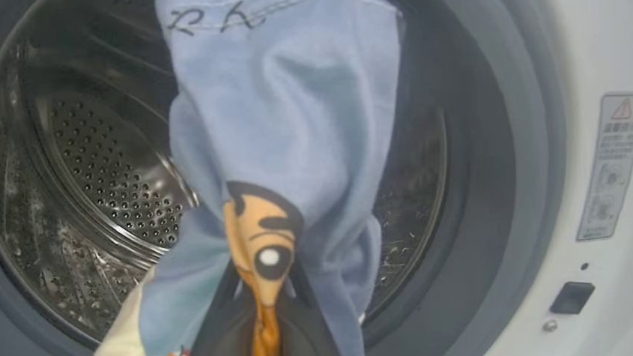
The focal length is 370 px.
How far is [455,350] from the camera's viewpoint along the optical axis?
0.21 meters

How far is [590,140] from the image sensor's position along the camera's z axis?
6.76 inches

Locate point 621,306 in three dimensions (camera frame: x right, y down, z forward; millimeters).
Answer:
(171, 73, 215)

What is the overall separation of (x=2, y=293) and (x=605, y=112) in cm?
31.4

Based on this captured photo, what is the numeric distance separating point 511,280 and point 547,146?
2.81 inches

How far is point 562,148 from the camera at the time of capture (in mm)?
169

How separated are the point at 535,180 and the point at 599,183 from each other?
0.129 feet

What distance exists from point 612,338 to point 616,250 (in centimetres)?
5.8

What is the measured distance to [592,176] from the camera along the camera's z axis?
0.592 feet

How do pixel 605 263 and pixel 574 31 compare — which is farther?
pixel 605 263

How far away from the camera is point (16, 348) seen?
17.6 centimetres

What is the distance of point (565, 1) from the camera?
0.14 meters

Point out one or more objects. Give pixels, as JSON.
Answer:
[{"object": "steel drum", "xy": [94, 170]}]

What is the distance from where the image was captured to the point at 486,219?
196 mm

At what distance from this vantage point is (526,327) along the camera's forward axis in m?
0.21

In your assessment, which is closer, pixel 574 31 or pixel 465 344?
pixel 574 31

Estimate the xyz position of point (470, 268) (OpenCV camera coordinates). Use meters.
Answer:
(0.084, 0.050, 0.207)
